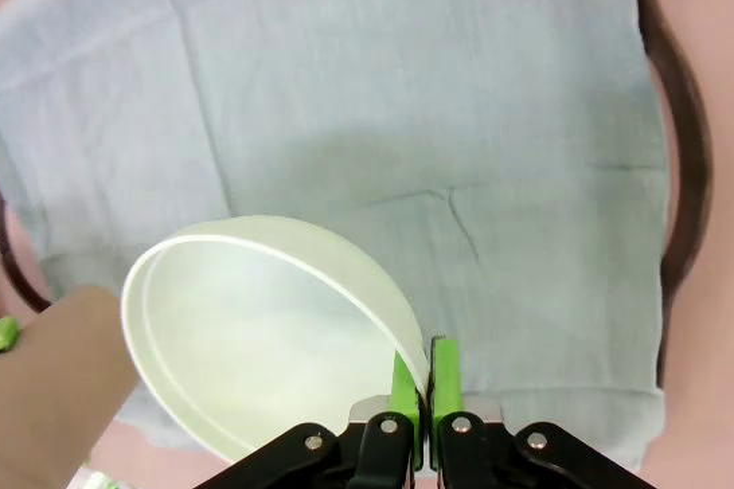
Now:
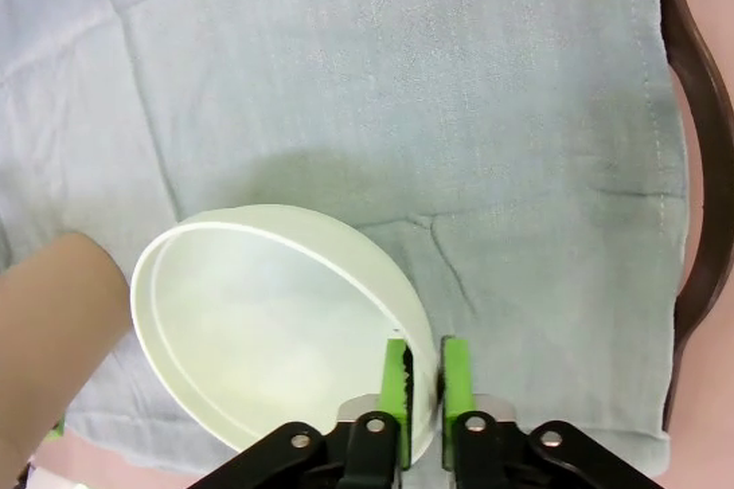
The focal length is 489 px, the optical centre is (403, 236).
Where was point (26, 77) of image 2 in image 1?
[79, 67]
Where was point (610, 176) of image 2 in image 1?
[601, 152]
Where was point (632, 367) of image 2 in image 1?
[627, 327]
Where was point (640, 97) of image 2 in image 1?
[624, 84]
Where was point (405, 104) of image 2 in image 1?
[428, 91]
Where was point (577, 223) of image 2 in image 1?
[573, 193]
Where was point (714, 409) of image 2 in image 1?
[705, 373]
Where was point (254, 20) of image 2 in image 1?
[301, 21]
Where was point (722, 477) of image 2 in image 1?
[718, 446]
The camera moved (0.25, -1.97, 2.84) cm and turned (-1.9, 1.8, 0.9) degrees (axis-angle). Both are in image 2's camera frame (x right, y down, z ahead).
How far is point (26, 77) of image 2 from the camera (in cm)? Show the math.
Match in image 1: (79, 67)
Lens distortion: too large to triangulate
Depth by eye ≈ 20.7 cm
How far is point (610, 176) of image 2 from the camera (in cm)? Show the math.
Match in image 1: (601, 152)
Lens distortion: too large to triangulate
Depth by eye ≈ 14.9 cm
